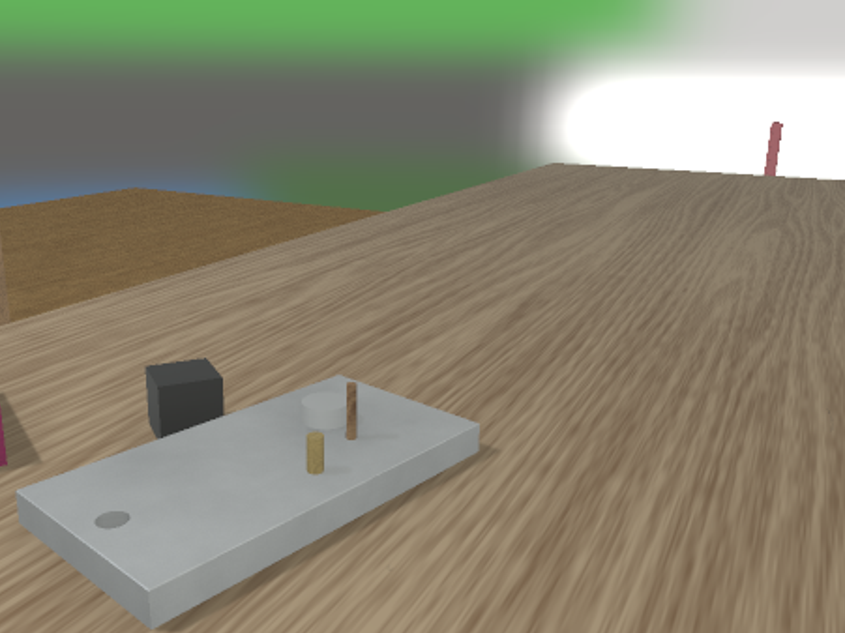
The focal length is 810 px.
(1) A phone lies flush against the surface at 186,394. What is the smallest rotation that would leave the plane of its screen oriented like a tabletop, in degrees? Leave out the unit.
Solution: 89
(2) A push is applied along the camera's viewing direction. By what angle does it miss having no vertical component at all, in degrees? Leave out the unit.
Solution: 16
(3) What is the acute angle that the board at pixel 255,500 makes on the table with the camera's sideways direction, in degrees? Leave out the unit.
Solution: 51
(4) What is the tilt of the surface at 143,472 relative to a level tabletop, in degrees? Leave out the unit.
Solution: 0
